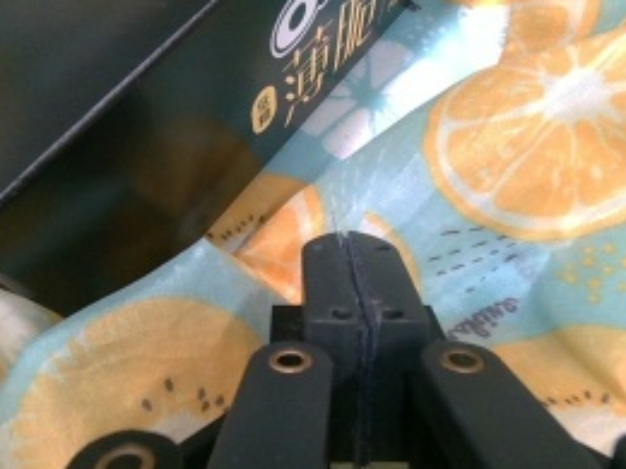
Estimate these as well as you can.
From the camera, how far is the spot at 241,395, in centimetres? 6.6 centimetres
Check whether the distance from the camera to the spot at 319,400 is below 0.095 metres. Yes
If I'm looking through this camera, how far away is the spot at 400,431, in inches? 3.2 inches
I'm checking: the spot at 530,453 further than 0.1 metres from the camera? No
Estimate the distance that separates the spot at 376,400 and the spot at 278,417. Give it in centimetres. 2.5 centimetres
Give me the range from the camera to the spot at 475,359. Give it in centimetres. 7.4 centimetres
